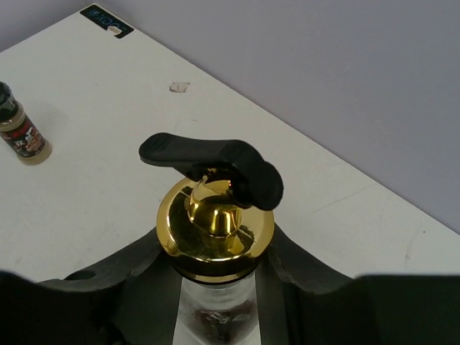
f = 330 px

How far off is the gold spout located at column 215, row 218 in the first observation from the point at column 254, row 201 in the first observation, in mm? 20 mm
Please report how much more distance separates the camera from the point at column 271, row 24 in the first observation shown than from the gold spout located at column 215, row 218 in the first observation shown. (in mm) 283 mm
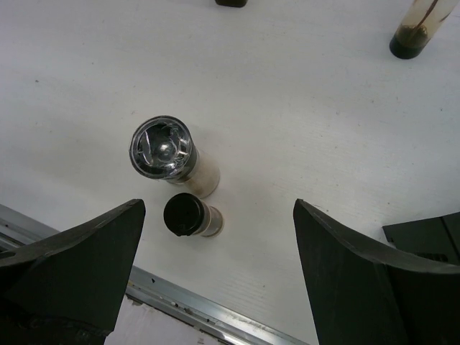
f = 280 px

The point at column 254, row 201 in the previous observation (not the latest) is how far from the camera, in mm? 81 mm
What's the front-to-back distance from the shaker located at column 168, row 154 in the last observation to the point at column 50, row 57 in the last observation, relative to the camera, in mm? 227 mm
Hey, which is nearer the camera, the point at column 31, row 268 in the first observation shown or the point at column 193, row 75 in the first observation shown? The point at column 31, row 268 in the first observation shown
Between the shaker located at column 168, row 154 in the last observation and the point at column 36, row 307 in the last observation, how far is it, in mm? 197 mm
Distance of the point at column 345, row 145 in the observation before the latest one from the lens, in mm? 422 mm
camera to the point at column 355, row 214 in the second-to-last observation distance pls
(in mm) 394 mm
